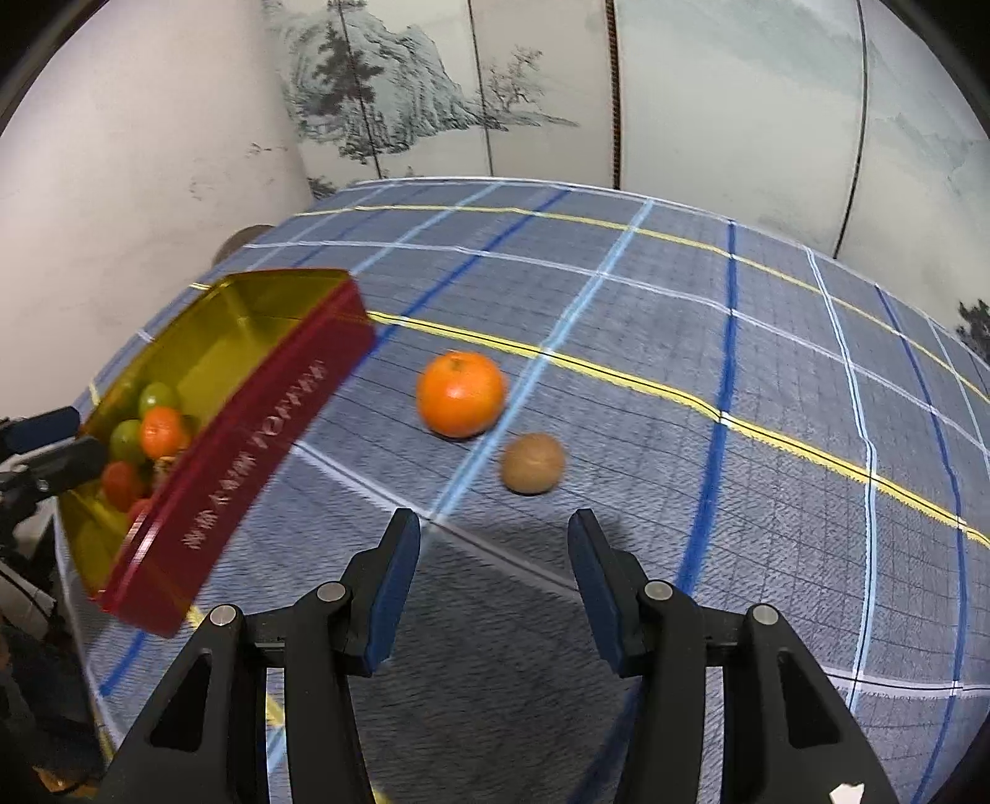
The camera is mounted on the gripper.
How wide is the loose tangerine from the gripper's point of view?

Maybe 4.0 cm.

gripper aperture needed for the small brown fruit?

Best guess: 2.6 cm.

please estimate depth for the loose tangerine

Looks like 16.0 cm.

